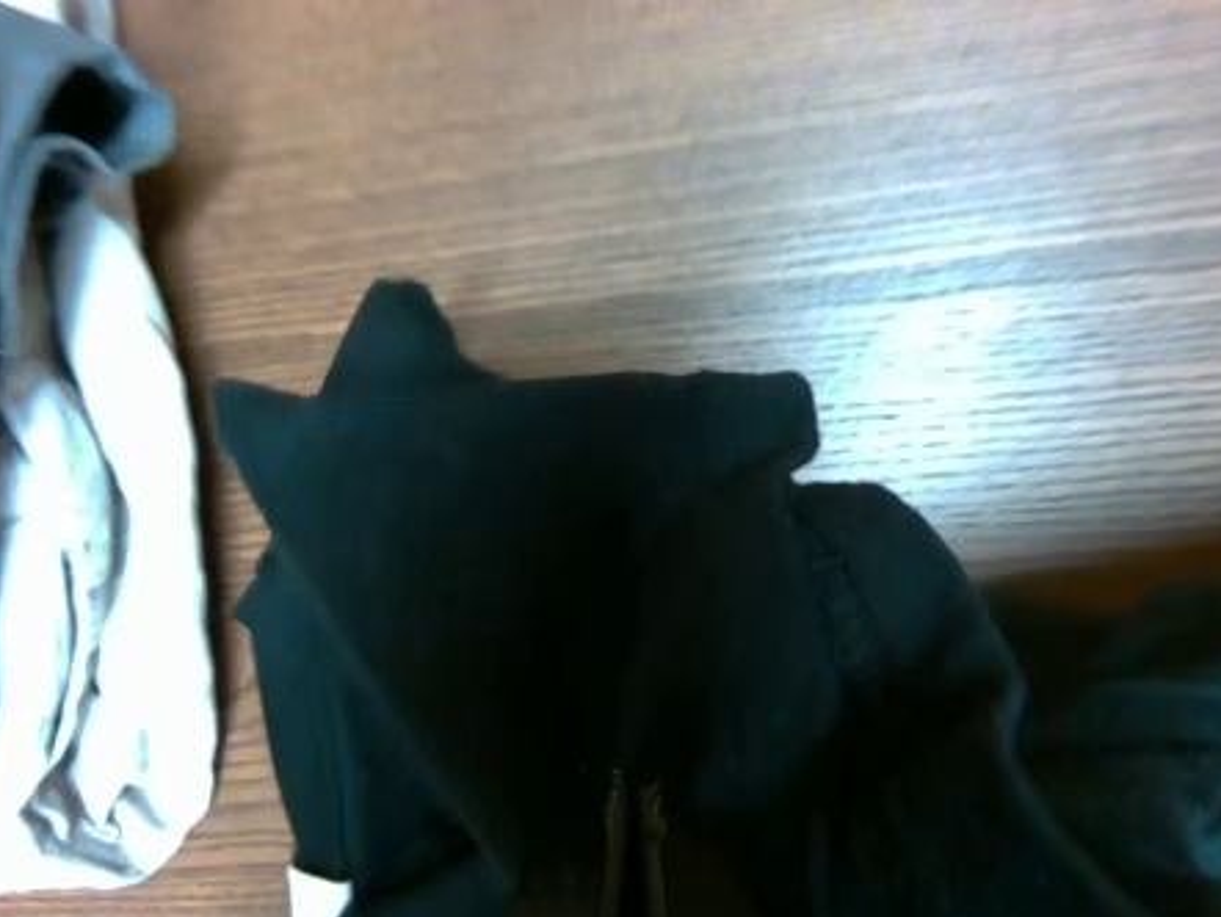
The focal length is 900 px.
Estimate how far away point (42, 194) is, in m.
0.23
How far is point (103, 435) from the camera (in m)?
0.25
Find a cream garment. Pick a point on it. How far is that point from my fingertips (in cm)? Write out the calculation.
Where the fingertips would meet: pixel (630, 817), depth ≈ 9.5 cm
Cream garment: pixel (92, 708), depth ≈ 26.5 cm
Forward = object depth - fingertip depth = 26.5 - 9.5 = 17.0 cm
Right of the fingertips ≈ -16.2 cm
Down from the fingertips ≈ 2.8 cm
Straight-line distance = √(forward² + right² + down²) = √(17.0² + (-16.2)² + 2.8²) = 23.6 cm
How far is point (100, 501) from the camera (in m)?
0.25
